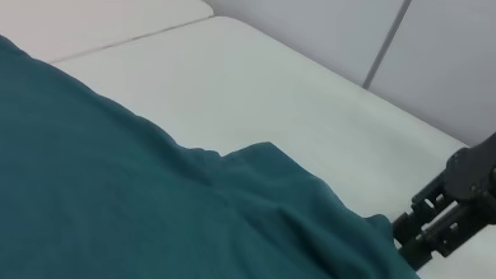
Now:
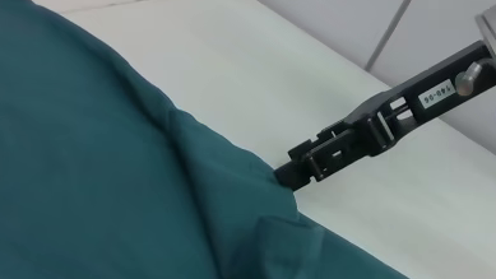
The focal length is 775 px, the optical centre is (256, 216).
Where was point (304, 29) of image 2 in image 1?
[299, 51]
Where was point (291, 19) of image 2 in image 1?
[286, 42]
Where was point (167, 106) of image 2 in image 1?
[168, 146]
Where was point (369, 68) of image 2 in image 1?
[367, 85]
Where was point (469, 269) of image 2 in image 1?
out of view
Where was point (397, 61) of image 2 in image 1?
[396, 79]
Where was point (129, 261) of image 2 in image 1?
out of view
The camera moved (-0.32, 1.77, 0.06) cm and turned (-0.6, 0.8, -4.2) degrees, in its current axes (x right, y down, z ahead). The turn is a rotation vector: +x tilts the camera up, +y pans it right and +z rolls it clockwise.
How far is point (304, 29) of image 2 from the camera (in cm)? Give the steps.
In image 1: (299, 51)
Lens distortion: small
With the camera's turn undone = (299, 51) rotated by (0.6, -0.8, 4.2) degrees = (301, 46)
Parallax in y = 46 − 29 = 17 px
Pixels from centre = 46 − 216 = -170 px
Depth = (focal length × move down − pixels from centre × move ahead) / parallax = (775 × 1.77 − (-170) × 0.06) / 17 = (1371.75 − (-10.2)) / 17 = 1381.95 / 17 = 81.3 cm
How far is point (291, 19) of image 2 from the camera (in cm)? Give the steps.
In image 1: (286, 42)
Lens distortion: small
With the camera's turn undone = (286, 42) rotated by (0.6, -0.8, 4.2) degrees = (288, 36)
Parallax in y = 36 − 19 = 17 px
Pixels from centre = 36 − 216 = -180 px
Depth = (focal length × move down − pixels from centre × move ahead) / parallax = (775 × 1.77 − (-180) × 0.06) / 17 = (1371.75 − (-10.8)) / 17 = 1382.55 / 17 = 81.3 cm
